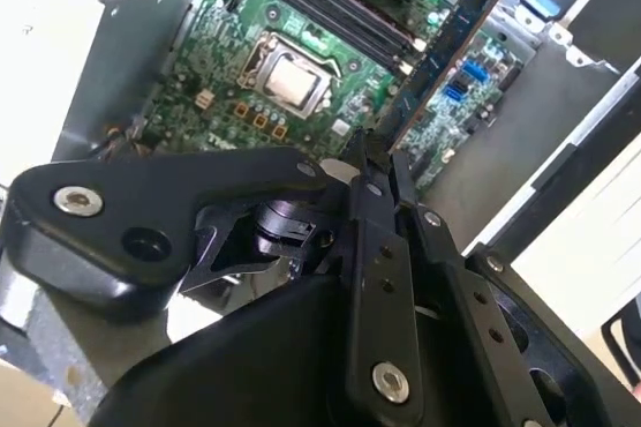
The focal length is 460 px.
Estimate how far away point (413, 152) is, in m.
0.411
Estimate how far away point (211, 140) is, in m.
0.406
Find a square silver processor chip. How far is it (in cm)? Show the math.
Position in the image: (285, 72)
Edge pixels: (252, 54), (325, 93)
Size in the image = sqrt((325 - 252)^2 + (93 - 54)^2) = 83 px
Real size: about 6.7 cm
Distance = focal length * real size / size in the image = 460 * 6.7 / 83 = 37.1 cm
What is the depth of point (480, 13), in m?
0.150
